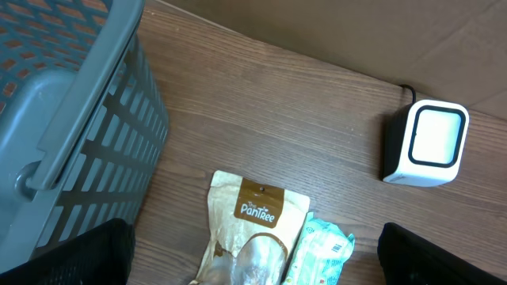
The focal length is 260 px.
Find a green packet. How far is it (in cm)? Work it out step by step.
Location: (325, 248)
Endpoints: (295, 247), (343, 265)
Size in pixels = √((343 - 295)² + (265 - 247)²) = 51 px
Actual size ≈ 7.6 cm
Distance = focal length × actual size / size in pixels = 260 × 7.6 / 51 = 38.7 cm
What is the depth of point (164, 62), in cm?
44.8
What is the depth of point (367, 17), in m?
0.35
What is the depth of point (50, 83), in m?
0.40
